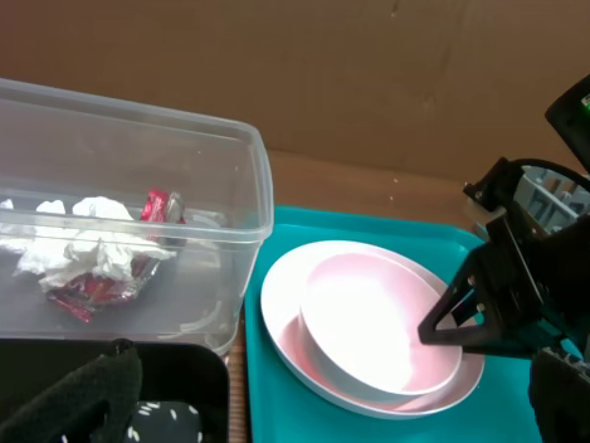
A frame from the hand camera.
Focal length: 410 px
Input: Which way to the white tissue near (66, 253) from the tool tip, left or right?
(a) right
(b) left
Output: (b) left
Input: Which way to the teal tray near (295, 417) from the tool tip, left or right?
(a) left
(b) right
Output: (a) left
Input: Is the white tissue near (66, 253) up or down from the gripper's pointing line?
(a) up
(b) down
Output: (b) down
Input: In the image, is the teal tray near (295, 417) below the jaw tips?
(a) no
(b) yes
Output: (b) yes
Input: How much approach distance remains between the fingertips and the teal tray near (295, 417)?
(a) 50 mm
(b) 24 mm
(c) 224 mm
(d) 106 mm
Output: (d) 106 mm
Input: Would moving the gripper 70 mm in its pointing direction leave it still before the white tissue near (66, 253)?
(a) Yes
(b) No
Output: (a) Yes
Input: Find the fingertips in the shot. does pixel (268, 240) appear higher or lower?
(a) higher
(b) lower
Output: (a) higher
